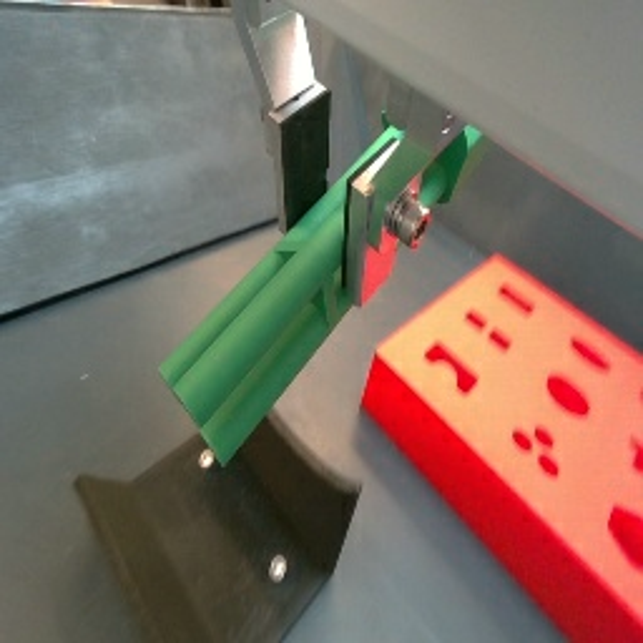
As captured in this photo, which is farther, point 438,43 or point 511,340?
point 511,340

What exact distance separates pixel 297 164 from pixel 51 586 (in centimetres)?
22.5

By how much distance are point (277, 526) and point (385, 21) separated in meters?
0.238

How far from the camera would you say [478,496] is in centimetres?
27.7

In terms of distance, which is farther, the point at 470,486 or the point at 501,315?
the point at 501,315

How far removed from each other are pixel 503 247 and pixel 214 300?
390mm

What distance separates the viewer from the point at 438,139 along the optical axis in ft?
0.327

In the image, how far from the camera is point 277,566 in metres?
0.236

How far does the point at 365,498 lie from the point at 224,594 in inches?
4.41

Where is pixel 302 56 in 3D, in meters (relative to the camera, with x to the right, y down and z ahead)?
(-0.004, -0.063, 0.123)

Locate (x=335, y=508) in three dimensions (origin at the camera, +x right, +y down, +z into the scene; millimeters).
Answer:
(12, 79, 220)

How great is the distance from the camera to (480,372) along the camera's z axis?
321mm

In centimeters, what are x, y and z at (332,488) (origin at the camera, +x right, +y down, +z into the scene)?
(1.0, 6.9, 21.6)

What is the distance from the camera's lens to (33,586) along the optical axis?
21.7 cm

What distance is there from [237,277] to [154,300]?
0.284ft

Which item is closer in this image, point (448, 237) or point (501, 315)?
point (501, 315)

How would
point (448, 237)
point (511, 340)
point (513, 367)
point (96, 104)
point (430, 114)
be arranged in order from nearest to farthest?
1. point (430, 114)
2. point (513, 367)
3. point (511, 340)
4. point (96, 104)
5. point (448, 237)

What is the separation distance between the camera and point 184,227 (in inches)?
16.75

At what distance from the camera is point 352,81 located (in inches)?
24.94

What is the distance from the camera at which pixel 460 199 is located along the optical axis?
1.845 feet

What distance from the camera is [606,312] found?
469 mm

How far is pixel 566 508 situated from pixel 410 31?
0.892 feet

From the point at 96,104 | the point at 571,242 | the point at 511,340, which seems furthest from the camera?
the point at 571,242
